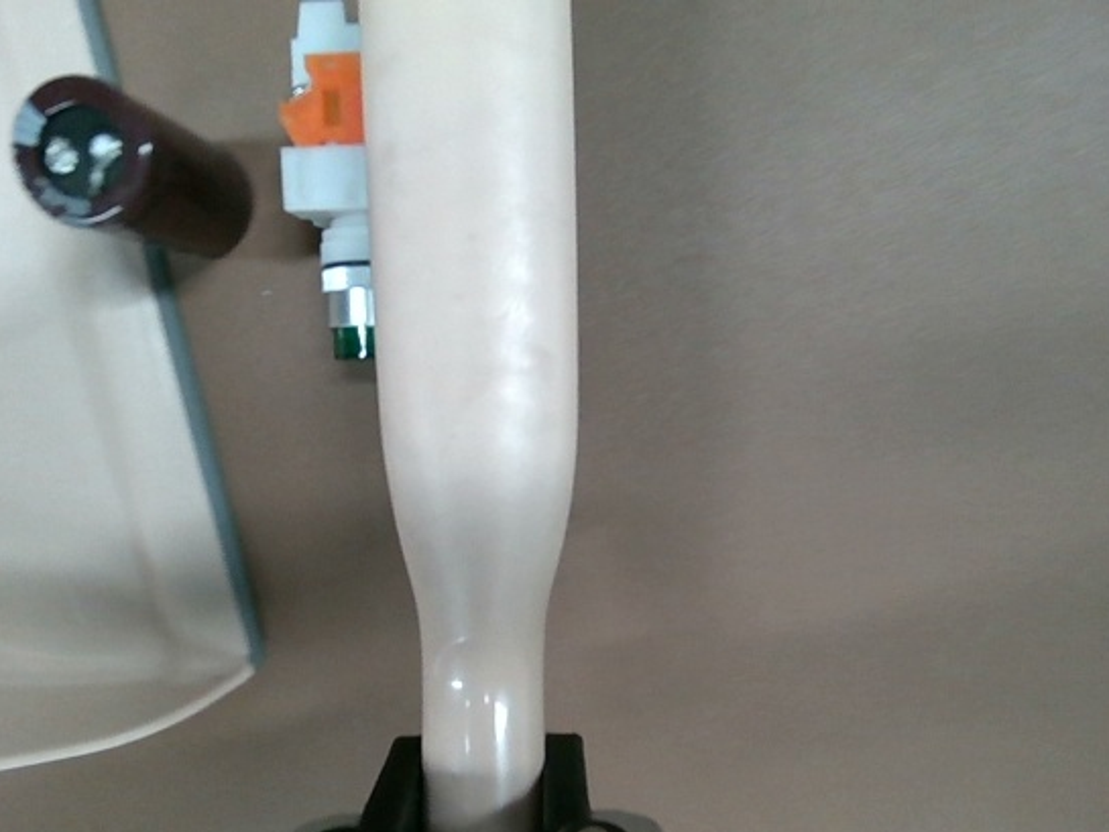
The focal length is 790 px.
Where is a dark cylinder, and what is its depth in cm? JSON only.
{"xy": [106, 163], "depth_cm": 16.0}
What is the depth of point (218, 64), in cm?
20.3
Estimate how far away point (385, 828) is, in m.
0.124
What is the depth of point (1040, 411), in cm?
19.6
